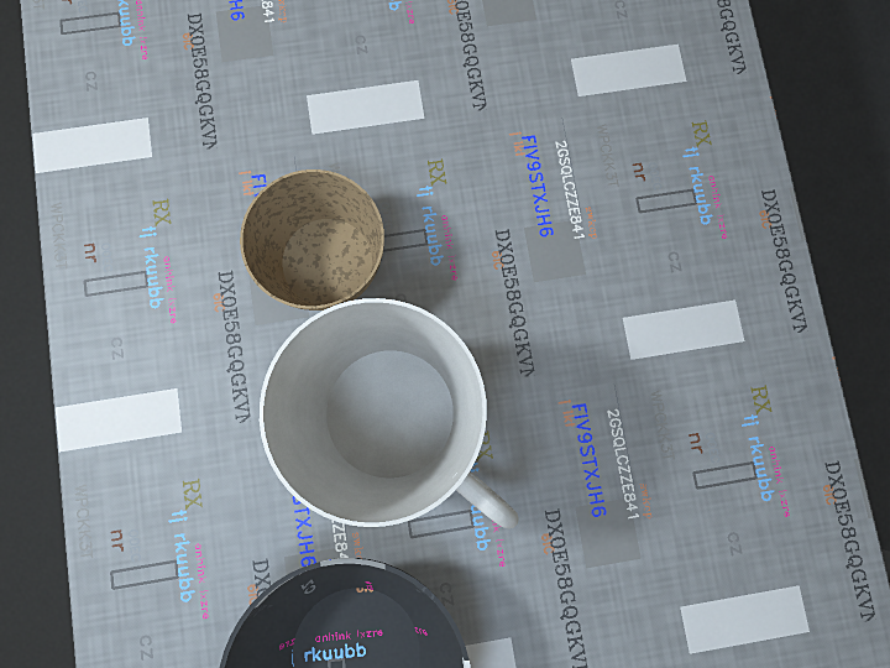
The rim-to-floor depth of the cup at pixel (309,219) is 2 in.
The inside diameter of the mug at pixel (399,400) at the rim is 4 in.
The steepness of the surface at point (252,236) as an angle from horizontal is 82°.
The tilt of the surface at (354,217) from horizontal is 77°.
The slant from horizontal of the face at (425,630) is 55°.
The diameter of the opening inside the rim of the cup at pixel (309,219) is 3 in.
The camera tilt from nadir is 8°.
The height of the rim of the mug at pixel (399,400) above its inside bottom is 5 in.
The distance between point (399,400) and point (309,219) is 5 in.
